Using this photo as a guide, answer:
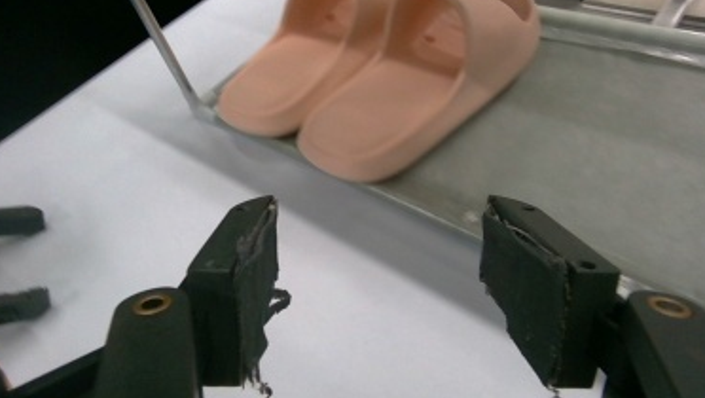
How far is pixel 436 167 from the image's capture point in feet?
1.009

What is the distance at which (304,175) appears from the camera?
326 millimetres

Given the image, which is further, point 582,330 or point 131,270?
point 131,270

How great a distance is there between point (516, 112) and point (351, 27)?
0.155 metres

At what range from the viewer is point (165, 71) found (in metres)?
0.451

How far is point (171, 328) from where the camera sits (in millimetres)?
61

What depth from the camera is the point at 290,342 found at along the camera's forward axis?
0.248 metres

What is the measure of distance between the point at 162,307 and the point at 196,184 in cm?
29.2

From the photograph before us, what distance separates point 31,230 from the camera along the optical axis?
326 mm

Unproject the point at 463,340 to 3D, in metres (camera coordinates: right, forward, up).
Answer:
(0.063, 0.234, -0.080)

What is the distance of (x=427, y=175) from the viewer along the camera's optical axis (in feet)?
0.999

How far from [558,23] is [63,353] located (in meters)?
0.477

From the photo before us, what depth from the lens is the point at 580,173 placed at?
0.286 meters

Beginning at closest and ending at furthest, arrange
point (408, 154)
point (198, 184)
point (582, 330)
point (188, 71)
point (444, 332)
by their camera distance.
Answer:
point (582, 330) → point (444, 332) → point (408, 154) → point (198, 184) → point (188, 71)

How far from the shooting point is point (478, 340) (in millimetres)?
232

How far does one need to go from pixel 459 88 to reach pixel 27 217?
347 millimetres

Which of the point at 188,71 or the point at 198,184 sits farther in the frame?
the point at 188,71

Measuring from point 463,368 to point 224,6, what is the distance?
1.639ft

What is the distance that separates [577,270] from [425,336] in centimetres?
18.2

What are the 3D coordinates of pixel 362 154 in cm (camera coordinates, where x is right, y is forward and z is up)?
(0.7, 28.4, 3.0)

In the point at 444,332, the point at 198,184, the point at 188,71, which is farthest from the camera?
the point at 188,71

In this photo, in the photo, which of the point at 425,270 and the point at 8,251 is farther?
the point at 8,251

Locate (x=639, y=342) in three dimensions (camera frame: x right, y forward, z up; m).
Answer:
(0.042, 0.061, -0.021)
